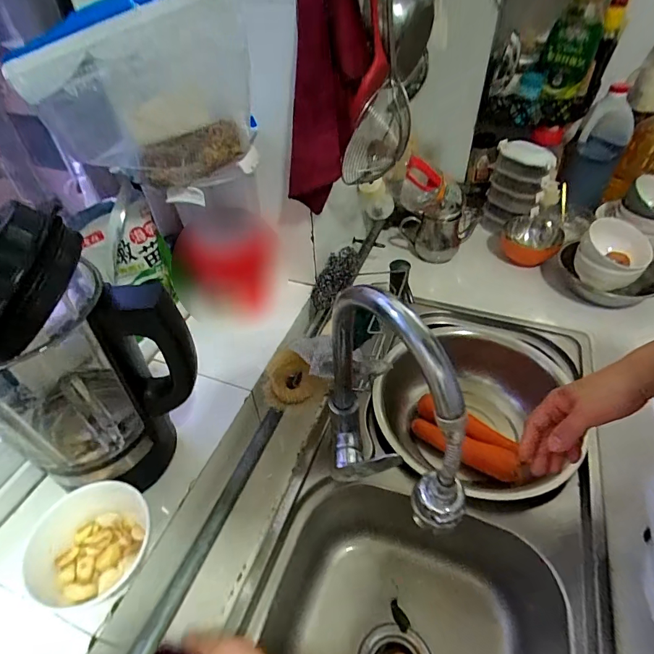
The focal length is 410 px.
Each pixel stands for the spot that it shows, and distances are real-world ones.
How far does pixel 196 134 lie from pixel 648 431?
0.715 meters

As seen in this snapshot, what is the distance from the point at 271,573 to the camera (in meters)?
0.508

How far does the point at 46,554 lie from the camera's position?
40.0 centimetres

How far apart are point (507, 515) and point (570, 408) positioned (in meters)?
0.184

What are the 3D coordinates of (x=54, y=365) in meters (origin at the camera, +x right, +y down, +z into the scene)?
(-0.298, 0.042, 0.453)

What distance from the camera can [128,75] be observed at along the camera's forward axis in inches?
15.26

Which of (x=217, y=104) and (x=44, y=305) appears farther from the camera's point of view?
(x=217, y=104)

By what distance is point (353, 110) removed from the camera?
0.529 m

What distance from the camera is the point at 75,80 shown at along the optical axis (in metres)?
0.355

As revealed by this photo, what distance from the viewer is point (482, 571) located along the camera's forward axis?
61.1 centimetres

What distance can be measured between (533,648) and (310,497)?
0.347 meters

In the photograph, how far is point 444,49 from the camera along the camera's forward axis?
830 mm

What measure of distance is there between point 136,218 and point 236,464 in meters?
0.349

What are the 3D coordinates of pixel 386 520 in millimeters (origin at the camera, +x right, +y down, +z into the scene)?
(99, 323, 694)

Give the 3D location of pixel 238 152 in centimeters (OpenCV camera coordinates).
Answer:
(-10.5, -20.9, 49.6)

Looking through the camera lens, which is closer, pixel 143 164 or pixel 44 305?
pixel 44 305

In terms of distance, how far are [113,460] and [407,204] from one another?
2.498 ft

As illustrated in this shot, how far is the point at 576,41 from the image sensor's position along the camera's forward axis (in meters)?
0.831

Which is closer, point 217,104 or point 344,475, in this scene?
point 344,475

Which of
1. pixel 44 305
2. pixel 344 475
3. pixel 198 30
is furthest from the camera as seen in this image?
pixel 344 475

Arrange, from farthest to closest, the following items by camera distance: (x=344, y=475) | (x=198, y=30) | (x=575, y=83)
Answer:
1. (x=575, y=83)
2. (x=344, y=475)
3. (x=198, y=30)

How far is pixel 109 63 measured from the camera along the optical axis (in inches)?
14.44

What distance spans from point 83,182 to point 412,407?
602mm
